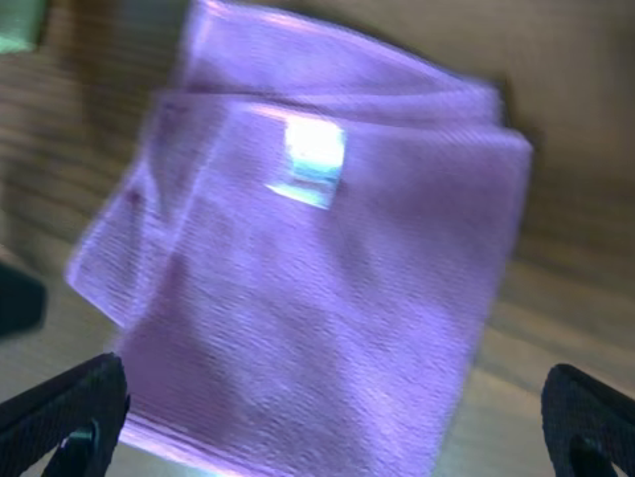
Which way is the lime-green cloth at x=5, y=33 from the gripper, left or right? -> Compared with the jaws, the lime-green cloth at x=5, y=33 is off to the left.
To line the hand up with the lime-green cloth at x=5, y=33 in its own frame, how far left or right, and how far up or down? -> The sideways and vertical offset from the gripper's axis to the lime-green cloth at x=5, y=33 is 17.0 cm left and 7.5 cm up.
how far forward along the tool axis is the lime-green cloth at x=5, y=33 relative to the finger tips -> Along the tool axis, the lime-green cloth at x=5, y=33 sits beyond the tool tip by 17.1 cm.
